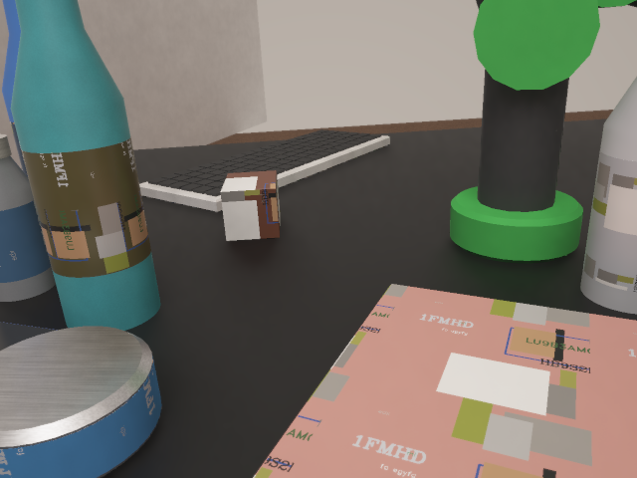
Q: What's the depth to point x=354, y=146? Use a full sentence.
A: The camera sees point x=354, y=146 at a depth of 74.8 centimeters.
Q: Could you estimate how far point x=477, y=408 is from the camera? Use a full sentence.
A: The distance between the camera and point x=477, y=408 comes out to 22.6 centimeters.
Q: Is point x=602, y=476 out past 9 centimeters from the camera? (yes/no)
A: yes
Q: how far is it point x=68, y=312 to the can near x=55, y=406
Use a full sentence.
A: Between point x=68, y=312 and the can near x=55, y=406, the distance is 13.1 centimeters.
